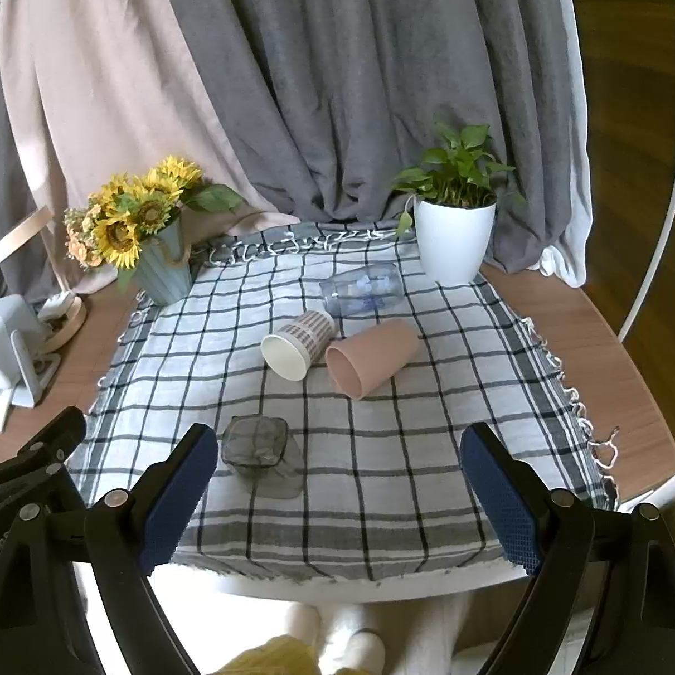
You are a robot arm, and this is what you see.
Need the white paper cup at <297, 344>'s length. Measure in centimeters. 10.3
the white paper cup at <297, 344>, width
Measure in centimeters. 6.4
I want to know how far the white paper cup at <297, 344> is from the pink cup at <373, 358>. Measure in centimeters. 9.6
